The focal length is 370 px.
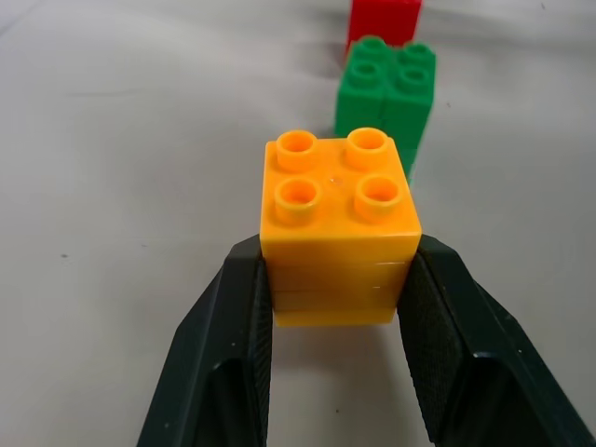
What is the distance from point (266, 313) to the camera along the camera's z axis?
0.076m

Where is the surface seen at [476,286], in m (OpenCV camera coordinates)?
(0.032, 0.011, 0.066)

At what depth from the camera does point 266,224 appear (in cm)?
7.6

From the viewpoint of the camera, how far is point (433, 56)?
0.402 feet

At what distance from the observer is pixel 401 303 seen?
0.085 meters

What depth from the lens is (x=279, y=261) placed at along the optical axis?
0.252 feet

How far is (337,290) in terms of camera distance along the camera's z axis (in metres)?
0.083

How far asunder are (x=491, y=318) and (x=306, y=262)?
0.116 ft

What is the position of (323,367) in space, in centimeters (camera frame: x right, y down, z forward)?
(0.6, 3.3, 8.5)

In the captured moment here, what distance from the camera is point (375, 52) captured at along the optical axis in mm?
122

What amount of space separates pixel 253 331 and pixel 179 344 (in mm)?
13

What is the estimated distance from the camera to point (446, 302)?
0.064m

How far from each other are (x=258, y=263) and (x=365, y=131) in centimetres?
4.4

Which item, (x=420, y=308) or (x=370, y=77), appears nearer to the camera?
(x=420, y=308)

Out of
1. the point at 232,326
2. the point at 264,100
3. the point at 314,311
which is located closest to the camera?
the point at 232,326

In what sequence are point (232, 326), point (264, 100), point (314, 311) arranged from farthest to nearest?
point (264, 100)
point (314, 311)
point (232, 326)

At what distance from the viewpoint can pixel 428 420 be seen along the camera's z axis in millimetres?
70

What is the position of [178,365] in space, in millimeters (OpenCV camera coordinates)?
(-19, 23, 59)

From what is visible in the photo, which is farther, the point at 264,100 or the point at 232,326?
the point at 264,100

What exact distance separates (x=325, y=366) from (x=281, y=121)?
103mm

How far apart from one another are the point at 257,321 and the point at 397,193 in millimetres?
38

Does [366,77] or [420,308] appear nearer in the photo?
[420,308]

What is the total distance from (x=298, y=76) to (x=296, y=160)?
0.345 feet
